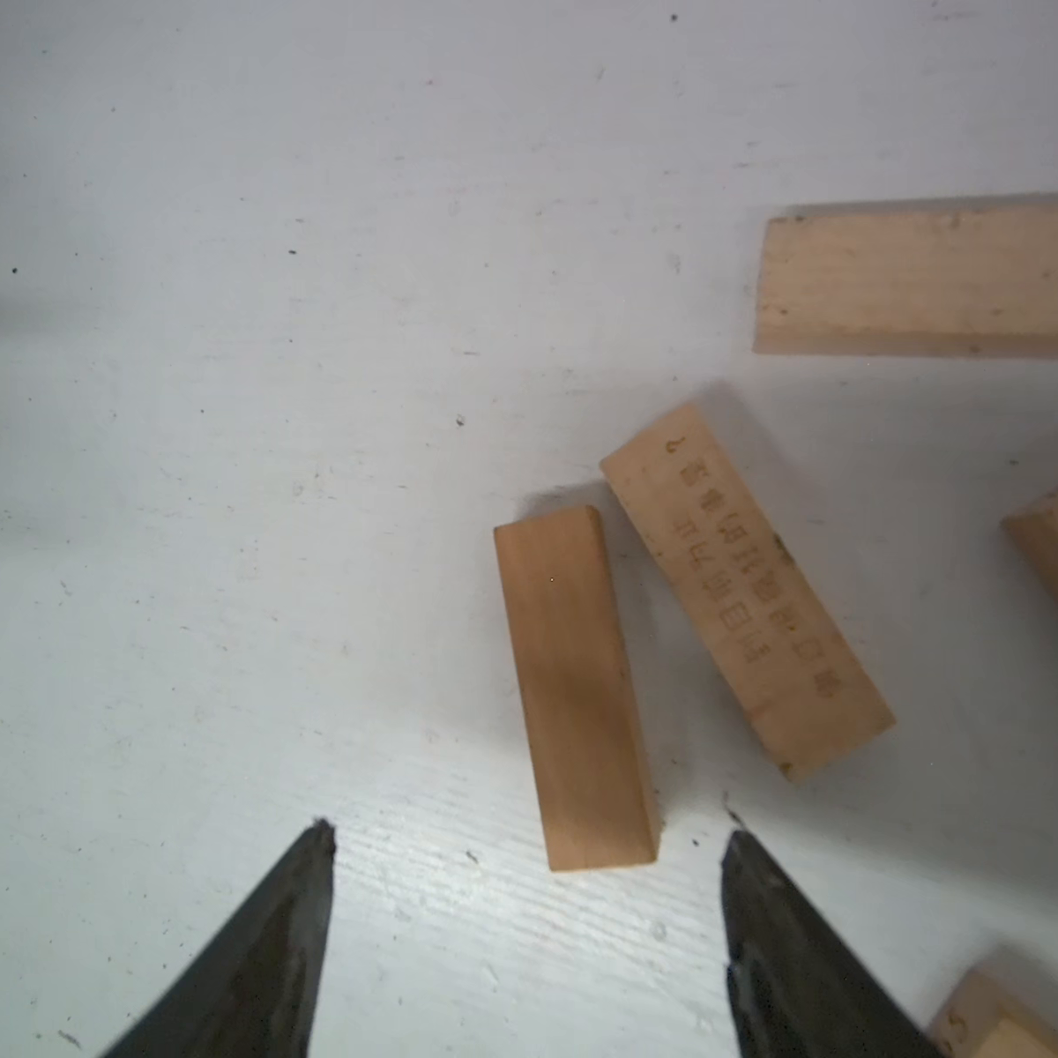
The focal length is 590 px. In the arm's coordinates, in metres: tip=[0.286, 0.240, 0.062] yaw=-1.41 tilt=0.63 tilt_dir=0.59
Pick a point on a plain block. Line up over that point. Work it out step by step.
Plain block: at (573, 689)
Spot straight below the gripper: (569, 789)
Error right in the image ≈ 0.001 m
Error up in the image ≈ 0.021 m
Image right, in the arm's axes = (cos(yaw), sin(yaw)) = (cos(-1.41), sin(-1.41)) = (0.160, -0.987)
Image up, in the arm's axes = (-sin(yaw), cos(yaw)) = (0.987, 0.160)
Move = error right · image right + error up · image up = 0.001 · (0.160, -0.987) + 0.021 · (0.987, 0.160) = (0.021, 0.002) m
New position = tip + move = (0.286, 0.240) + (0.021, 0.002) = (0.307, 0.242) m
Length of the move = √(0.021² + 0.002²) = 0.021 m
Lined up before the move (within 0.02 m)? 0.021 ≥ 0.02, so no
